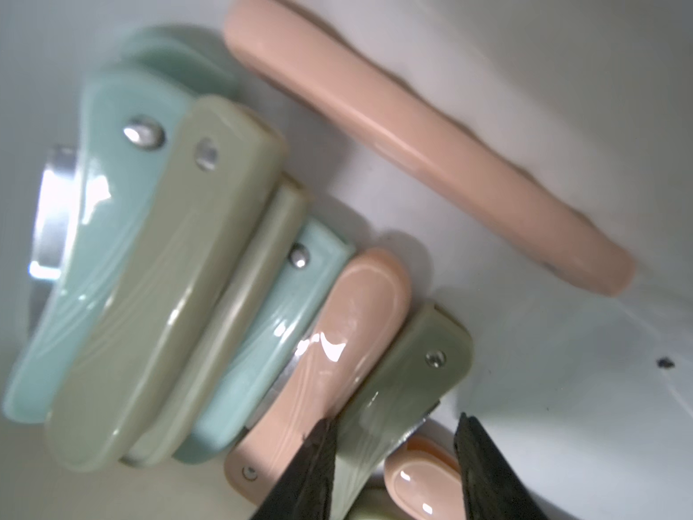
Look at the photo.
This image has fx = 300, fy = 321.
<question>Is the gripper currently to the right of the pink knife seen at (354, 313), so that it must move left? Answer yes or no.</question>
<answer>Yes</answer>
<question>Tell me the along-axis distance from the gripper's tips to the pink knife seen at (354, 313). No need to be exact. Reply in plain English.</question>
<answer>That'd be 1 centimetre.</answer>
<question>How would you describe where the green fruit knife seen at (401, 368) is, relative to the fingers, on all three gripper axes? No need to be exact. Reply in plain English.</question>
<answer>That's 0 centimetres right, 2 centimetres up and 1 centimetre forward.</answer>
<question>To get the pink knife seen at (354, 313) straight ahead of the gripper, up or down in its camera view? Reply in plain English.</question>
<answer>Up, in the image.</answer>
